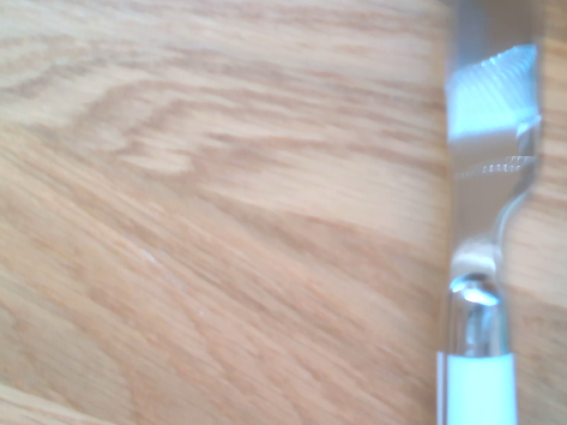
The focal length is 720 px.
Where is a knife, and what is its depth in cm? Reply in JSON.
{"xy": [492, 81], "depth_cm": 13.9}
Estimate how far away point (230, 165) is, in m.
0.142
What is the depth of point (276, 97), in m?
0.142
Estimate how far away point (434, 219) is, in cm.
14.1
